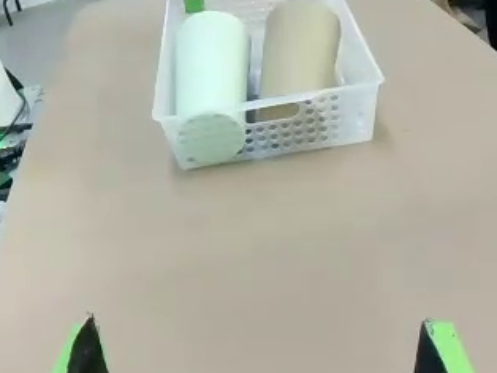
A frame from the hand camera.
width of the mint cup less than 18 cm?
yes
in the image, relative to the basket at <339, 108>, is the mint cup left or right?
left
